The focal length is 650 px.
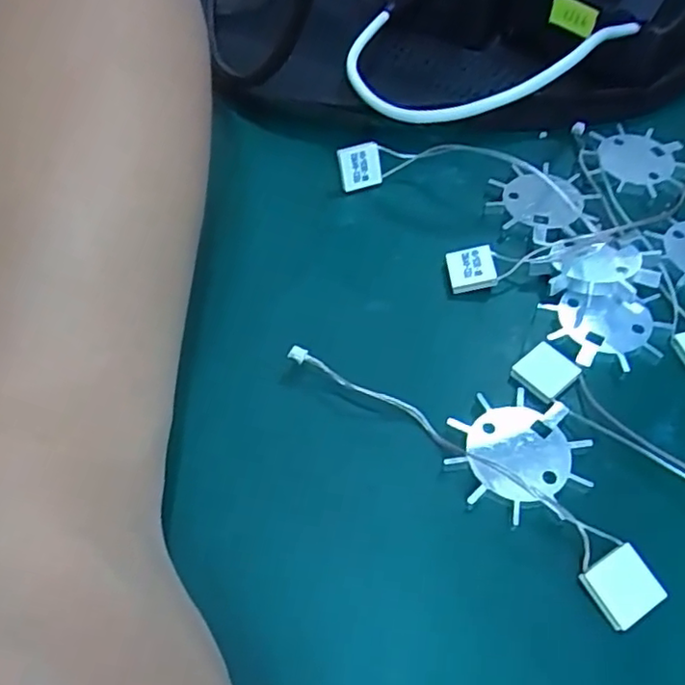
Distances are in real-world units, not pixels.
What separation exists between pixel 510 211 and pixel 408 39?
11.3cm

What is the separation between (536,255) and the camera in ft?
0.727

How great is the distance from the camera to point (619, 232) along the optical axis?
0.226 meters

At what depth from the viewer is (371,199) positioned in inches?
10.01

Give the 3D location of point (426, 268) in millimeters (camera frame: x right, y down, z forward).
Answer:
(30, -27, 232)

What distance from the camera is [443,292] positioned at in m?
0.225

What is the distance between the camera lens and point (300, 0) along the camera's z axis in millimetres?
306

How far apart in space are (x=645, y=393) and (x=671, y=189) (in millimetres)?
95

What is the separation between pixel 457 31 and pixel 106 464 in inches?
9.89

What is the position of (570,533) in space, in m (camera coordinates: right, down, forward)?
(0.061, 0.051, 0.172)

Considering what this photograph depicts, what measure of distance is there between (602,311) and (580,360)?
0.023m

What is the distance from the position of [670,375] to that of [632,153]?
0.339 feet

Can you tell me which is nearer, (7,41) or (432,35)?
(7,41)

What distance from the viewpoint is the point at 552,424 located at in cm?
18.9

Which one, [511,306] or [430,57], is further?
[430,57]

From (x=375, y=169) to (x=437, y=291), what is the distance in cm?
6.0

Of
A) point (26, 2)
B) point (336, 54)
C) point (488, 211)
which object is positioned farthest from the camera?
point (336, 54)

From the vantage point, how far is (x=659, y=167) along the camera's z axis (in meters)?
0.253

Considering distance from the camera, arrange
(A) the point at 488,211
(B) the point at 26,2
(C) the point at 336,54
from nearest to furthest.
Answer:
(B) the point at 26,2 → (A) the point at 488,211 → (C) the point at 336,54

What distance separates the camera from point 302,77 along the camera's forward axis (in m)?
0.288

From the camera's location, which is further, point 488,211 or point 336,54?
point 336,54

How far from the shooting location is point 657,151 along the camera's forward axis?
0.845ft

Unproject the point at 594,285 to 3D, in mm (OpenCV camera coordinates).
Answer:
(84, -19, 215)
